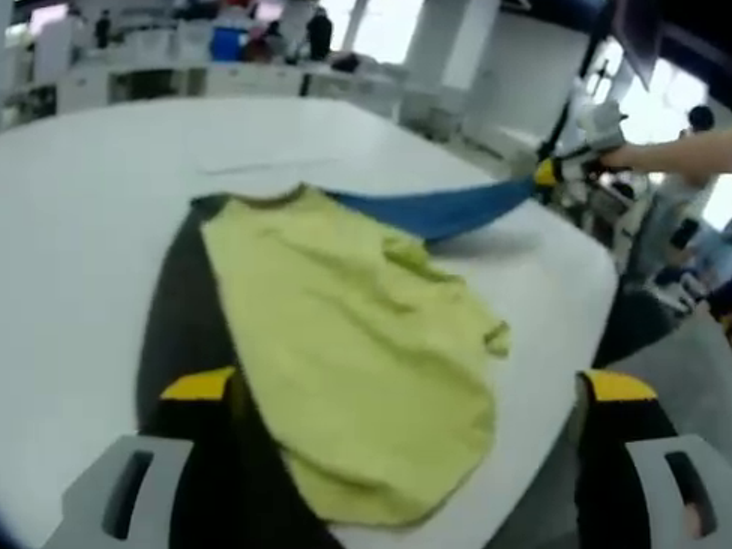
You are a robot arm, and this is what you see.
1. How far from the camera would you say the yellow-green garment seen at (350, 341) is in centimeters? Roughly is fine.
28
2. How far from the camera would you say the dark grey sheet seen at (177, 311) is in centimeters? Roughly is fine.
24
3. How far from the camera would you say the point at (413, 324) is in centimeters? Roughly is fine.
31
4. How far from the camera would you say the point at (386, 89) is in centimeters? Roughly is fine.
226
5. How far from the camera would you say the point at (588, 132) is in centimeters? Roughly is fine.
34
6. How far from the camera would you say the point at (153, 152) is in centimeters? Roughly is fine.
47
